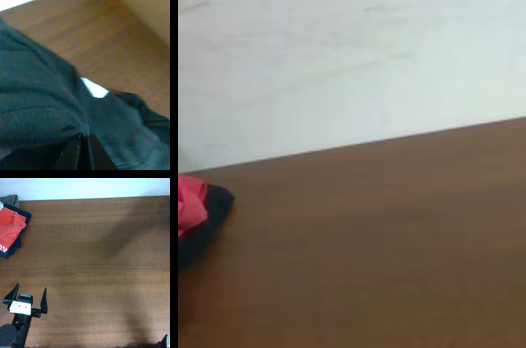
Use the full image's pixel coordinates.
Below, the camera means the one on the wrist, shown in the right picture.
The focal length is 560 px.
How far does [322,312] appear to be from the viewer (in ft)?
1.255

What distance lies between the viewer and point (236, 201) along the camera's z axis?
547 mm

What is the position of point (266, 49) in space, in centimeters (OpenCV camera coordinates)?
(-8.7, -12.7, 58.3)

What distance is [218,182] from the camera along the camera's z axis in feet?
1.939

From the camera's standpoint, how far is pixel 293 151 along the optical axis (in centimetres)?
63.3

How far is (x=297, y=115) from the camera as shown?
61.7 centimetres

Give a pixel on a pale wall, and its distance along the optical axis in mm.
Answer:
[394,0], 583 mm

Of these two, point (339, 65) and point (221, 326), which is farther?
point (339, 65)

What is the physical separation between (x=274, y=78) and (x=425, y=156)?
0.179 meters

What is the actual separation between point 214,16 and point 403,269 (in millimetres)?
320

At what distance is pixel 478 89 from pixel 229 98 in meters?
0.276

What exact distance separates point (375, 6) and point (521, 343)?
0.380m

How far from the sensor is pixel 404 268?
41.9 cm

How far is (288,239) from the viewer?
474 millimetres

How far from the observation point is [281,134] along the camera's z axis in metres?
0.622

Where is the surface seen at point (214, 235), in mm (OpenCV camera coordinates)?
(-120, 55, 494)

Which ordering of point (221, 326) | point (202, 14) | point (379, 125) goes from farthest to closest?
point (379, 125), point (202, 14), point (221, 326)

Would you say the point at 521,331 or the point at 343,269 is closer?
the point at 521,331
